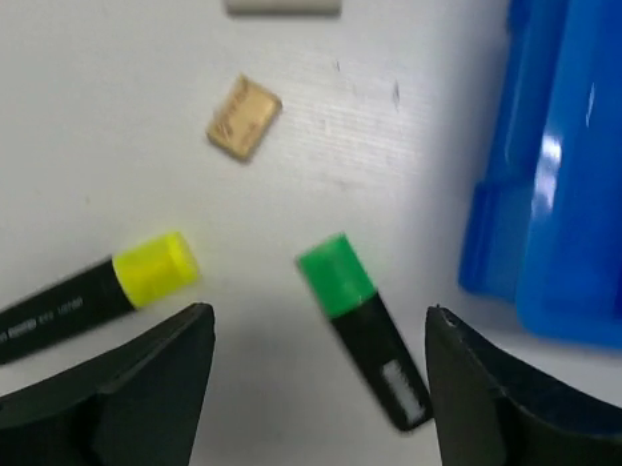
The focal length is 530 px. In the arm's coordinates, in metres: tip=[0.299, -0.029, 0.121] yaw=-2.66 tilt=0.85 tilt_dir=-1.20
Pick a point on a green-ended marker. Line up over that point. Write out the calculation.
Green-ended marker: pixel (353, 306)
Where the gripper would land: (300, 282)
Offset right in the image ≈ 0.025 m
Offset up in the image ≈ -0.011 m
Image right, in the arm's axes = (cos(yaw), sin(yaw)) = (cos(-2.66), sin(-2.66)) = (-0.886, -0.463)
Image up, in the arm's axes = (-sin(yaw), cos(yaw)) = (0.463, -0.886)
Move = offset right * image right + offset up * image up = 0.025 * (-0.886, -0.463) + (-0.011) * (0.463, -0.886) = (-0.027, -0.002) m
Target = tip + move = (0.299, -0.029) + (-0.027, -0.002) = (0.272, -0.031) m
Length of the move = sqrt((-0.027)^2 + (-0.002)^2) = 0.027 m
Already lined up (within 0.02 m)? 0.027 >= 0.02, so no
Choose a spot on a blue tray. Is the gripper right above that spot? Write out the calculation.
Blue tray: pixel (620, 225)
Where the gripper would land: (300, 282)
Offset right in the image ≈ 0.164 m
Offset up in the image ≈ 0.028 m
Image right, in the arm's axes = (cos(yaw), sin(yaw)) = (cos(-2.66), sin(-2.66)) = (-0.886, -0.463)
Image up, in the arm's axes = (-sin(yaw), cos(yaw)) = (0.463, -0.886)
Move = offset right * image right + offset up * image up = 0.164 * (-0.886, -0.463) + 0.028 * (0.463, -0.886) = (-0.132, -0.101) m
Target = tip + move = (0.299, -0.029) + (-0.132, -0.101) = (0.167, -0.130) m
Length of the move = sqrt((-0.132)^2 + (-0.101)^2) = 0.166 m
Lined up (within 0.02 m)? 0.166 >= 0.02, so no
